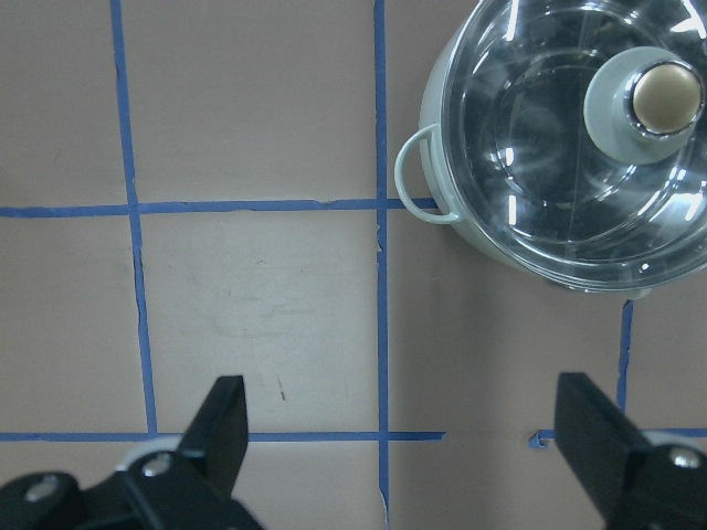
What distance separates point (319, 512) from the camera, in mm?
541
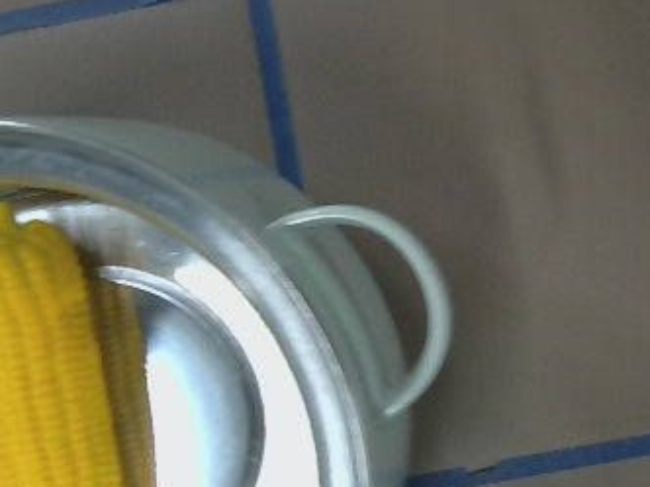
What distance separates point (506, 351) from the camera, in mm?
396
